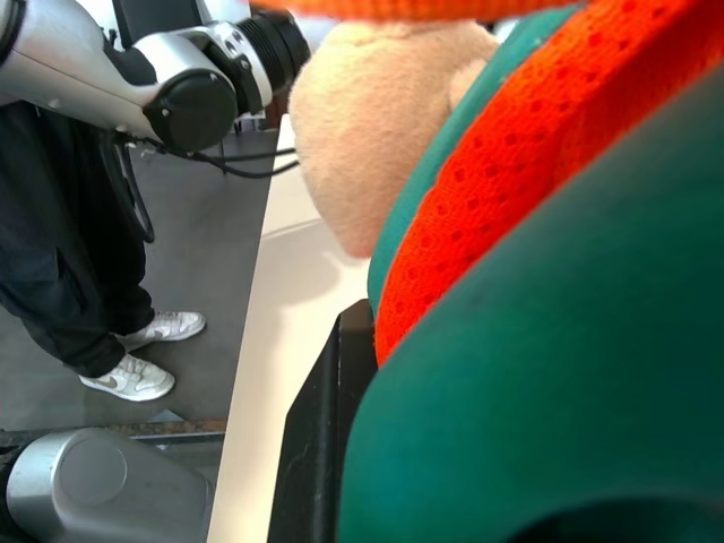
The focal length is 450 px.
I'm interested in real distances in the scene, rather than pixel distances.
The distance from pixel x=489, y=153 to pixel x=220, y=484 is 24.5 cm.
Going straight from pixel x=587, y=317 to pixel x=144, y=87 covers 28.2 cm.
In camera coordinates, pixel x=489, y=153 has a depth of 5.9 cm.
